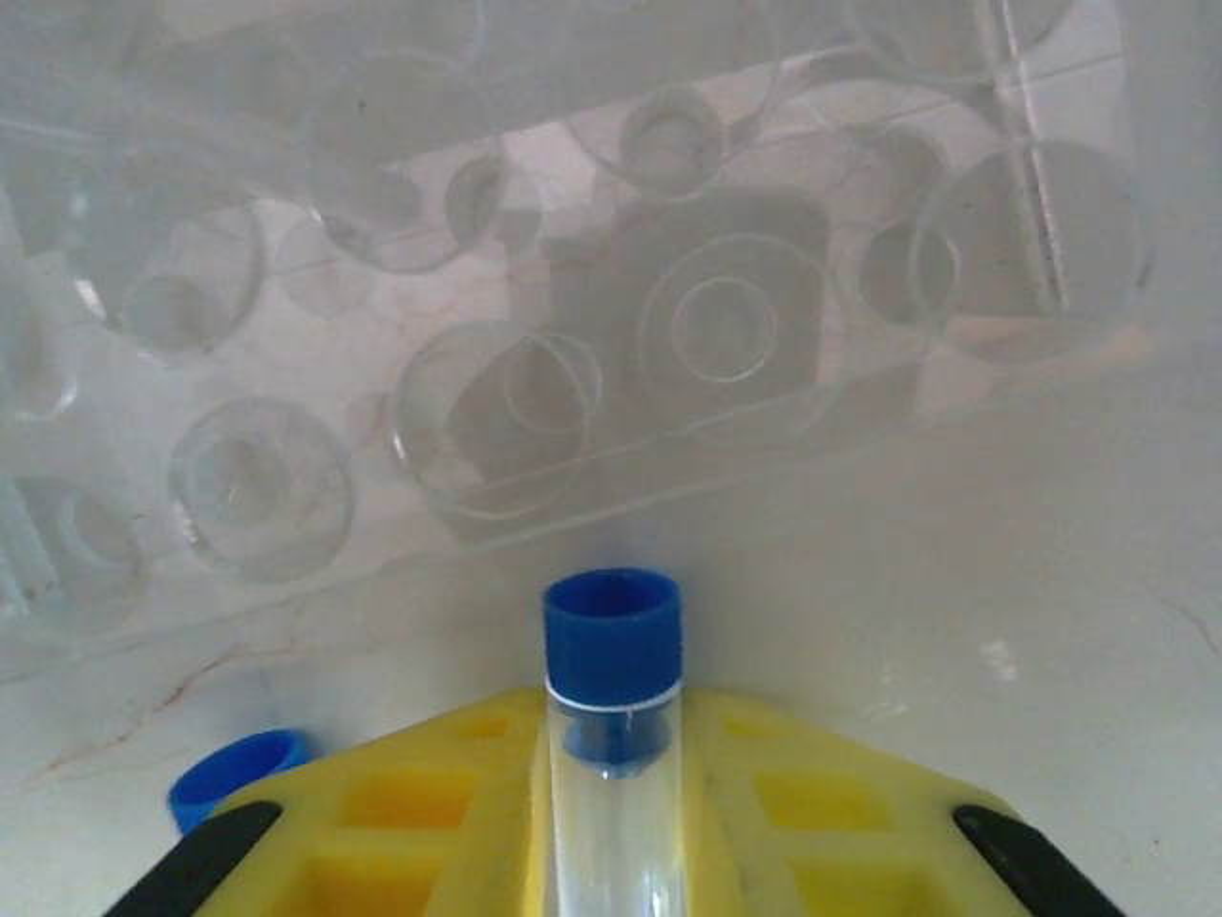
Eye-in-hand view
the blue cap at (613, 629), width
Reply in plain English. Somewhere near 1.4 centimetres.
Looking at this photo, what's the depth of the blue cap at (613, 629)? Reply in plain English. Close to 7.8 centimetres.
